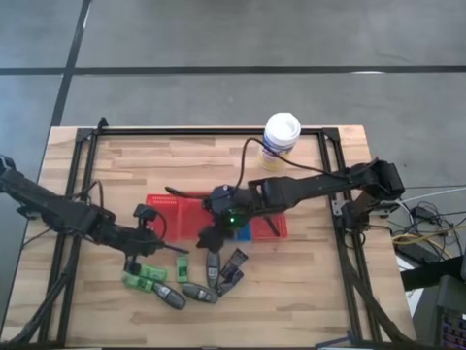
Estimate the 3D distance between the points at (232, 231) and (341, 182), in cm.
27.3
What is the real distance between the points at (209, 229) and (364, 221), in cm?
48.1
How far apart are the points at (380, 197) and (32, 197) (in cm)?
76.1
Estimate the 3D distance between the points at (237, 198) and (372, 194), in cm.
29.3
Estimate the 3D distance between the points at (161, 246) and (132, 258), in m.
0.091
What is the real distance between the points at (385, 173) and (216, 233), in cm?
39.6
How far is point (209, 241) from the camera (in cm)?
70.3
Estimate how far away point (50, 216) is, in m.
0.883
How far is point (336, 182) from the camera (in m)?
0.651
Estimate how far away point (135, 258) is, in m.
0.822
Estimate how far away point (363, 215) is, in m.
0.867
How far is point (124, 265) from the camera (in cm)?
82.4
